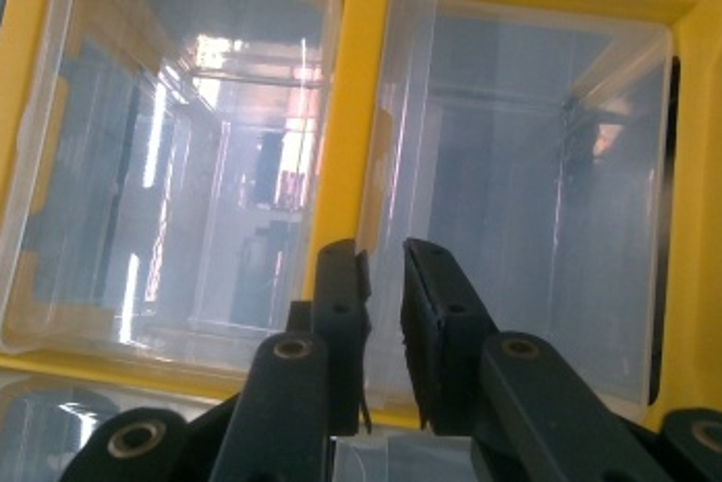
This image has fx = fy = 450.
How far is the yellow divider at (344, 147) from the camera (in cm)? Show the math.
Actual size ≈ 1.0 cm
Edges: (323, 145), (368, 151)
Size in the image = √((368 − 323)² + (151 − 145)²) = 45 px
Depth = focal length × actual size ÷ size in the image = 450 × 1.0 ÷ 45 = 10.0 cm
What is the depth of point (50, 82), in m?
0.12
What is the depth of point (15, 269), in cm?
10.1
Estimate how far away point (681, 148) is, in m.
0.10
